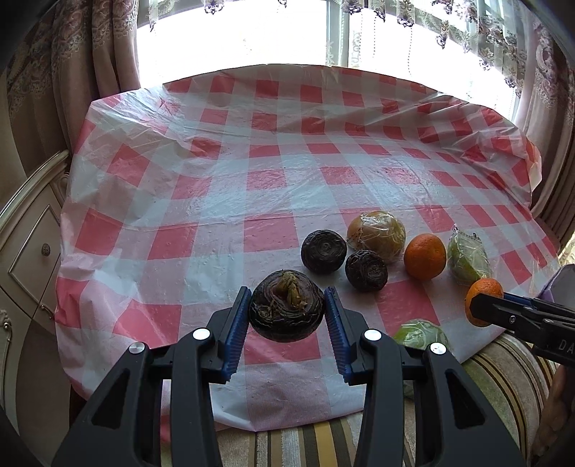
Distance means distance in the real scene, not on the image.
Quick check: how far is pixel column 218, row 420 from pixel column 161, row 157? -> 35.4 cm
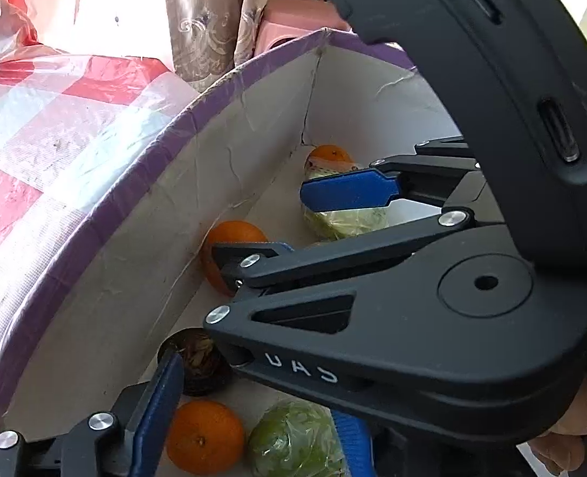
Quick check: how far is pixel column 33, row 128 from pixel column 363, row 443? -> 18.7 cm
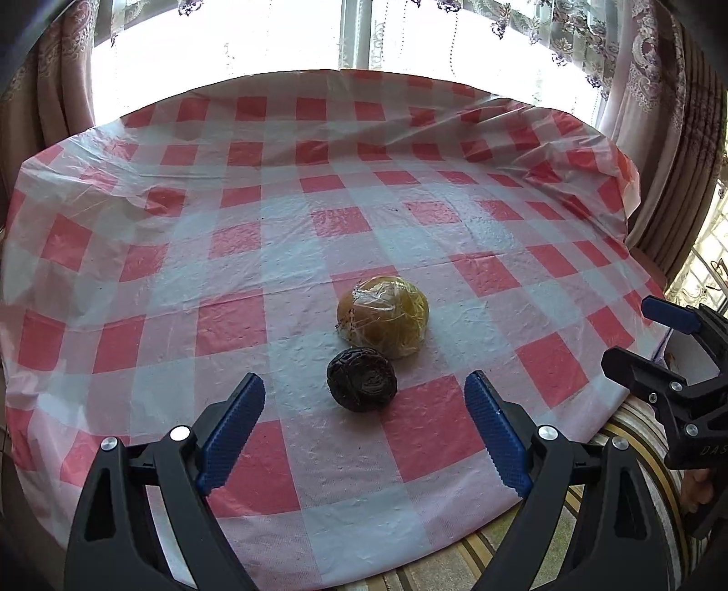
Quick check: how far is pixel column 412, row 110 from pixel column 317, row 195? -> 33.6 cm
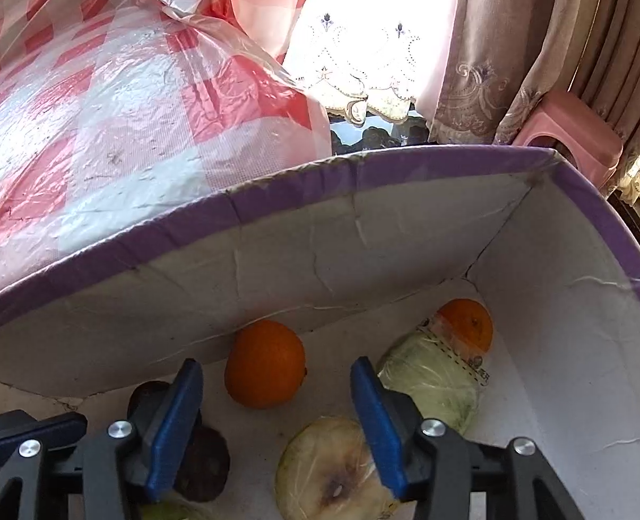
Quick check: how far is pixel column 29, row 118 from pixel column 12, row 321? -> 15.7 cm
